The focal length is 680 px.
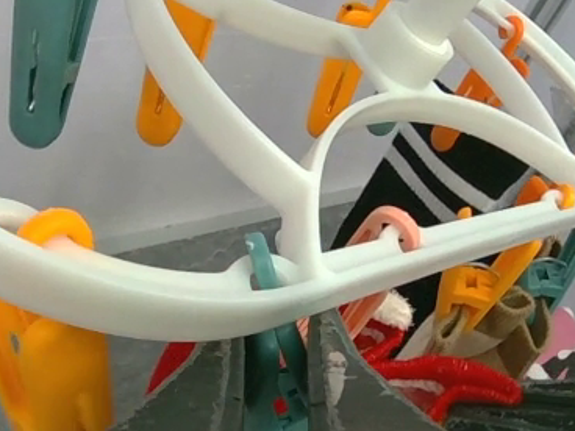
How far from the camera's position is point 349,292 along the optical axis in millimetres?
131

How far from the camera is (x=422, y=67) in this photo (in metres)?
0.194

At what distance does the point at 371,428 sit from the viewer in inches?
3.13

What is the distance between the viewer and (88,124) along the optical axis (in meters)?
0.588

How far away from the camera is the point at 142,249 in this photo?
0.705 m

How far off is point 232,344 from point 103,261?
0.090ft

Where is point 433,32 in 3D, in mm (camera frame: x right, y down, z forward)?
(41, -51, 190)

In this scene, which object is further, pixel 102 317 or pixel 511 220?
pixel 511 220

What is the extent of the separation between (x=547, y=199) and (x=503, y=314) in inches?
2.21

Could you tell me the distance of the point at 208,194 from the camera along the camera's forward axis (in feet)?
2.434

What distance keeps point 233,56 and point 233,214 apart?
210mm

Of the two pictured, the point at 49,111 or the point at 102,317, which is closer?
the point at 102,317

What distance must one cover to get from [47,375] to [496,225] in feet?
0.404

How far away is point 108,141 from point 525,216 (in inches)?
18.84

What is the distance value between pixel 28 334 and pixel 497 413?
0.155m

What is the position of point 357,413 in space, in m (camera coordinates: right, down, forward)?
(0.009, 0.025, 0.085)

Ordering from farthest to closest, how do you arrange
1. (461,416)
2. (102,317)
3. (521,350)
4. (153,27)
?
(521,350) > (461,416) > (153,27) > (102,317)

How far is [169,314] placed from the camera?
0.343 feet

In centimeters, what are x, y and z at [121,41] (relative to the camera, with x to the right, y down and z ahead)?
(-13.2, -13.8, 54.1)

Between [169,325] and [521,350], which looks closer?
[169,325]

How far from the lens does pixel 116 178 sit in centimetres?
65.6

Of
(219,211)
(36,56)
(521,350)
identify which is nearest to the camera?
(36,56)

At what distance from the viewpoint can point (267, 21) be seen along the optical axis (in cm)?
18.1
